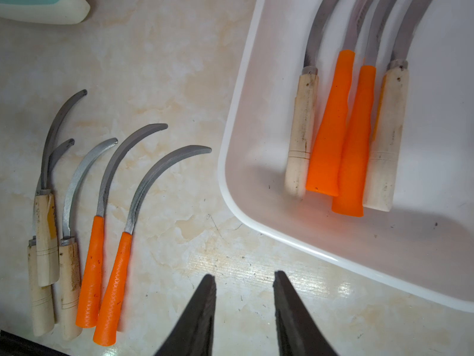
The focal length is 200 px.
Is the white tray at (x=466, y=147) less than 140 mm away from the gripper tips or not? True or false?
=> False.
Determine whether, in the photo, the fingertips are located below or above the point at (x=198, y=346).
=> Above.
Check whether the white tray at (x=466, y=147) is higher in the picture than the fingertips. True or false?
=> True.
